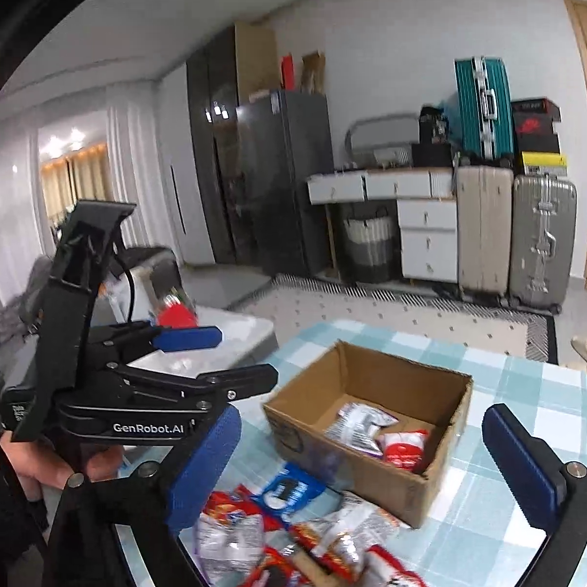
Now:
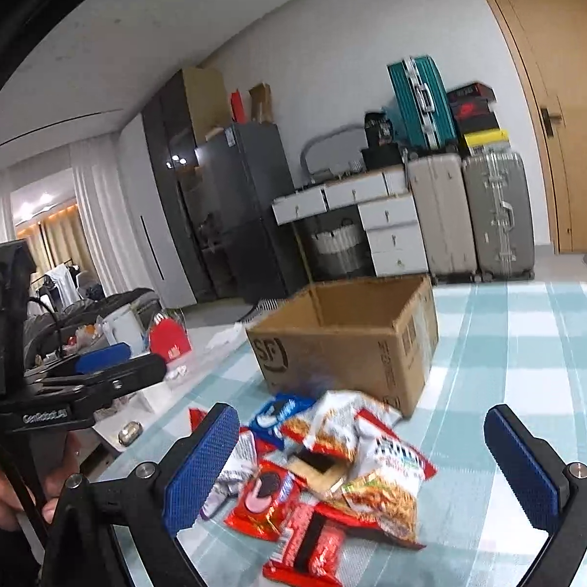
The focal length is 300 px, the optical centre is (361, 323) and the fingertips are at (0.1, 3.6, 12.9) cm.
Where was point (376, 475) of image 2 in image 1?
out of view
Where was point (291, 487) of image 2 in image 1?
[296, 584]
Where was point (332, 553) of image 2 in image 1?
out of view
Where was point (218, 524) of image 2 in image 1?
out of view
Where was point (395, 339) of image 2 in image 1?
[425, 485]
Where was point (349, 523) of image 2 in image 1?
out of view
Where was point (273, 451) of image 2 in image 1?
[278, 529]
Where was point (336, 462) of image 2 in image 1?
[342, 575]
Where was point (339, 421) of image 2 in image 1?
[351, 543]
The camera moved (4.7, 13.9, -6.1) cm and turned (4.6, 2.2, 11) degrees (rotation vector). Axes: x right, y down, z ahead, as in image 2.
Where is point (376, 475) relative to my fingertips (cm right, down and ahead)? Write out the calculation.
Same point in image 1: out of view, so can't triangulate
Estimated depth: about 20.1 cm
Right of the camera: about 1.1 cm
Down from the camera: about 11.2 cm
Offset = (right, down, depth) - fingertips = (1.1, 11.2, 20.1) - (0.1, 3.6, 12.9) = (1.0, 7.6, 7.2) cm
Between the fingers? no
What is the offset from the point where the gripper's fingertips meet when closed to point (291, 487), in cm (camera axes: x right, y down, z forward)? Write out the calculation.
Same point in image 1: (296, 584)
Lens distortion: too large to triangulate
Estimated depth: about 25.3 cm
Right of the camera: about -6.9 cm
Down from the camera: about 15.9 cm
Offset = (right, down, depth) - fingertips = (-6.9, 15.9, 25.3) - (0.1, 3.6, 12.9) = (-7.0, 12.3, 12.4) cm
Between the fingers? no
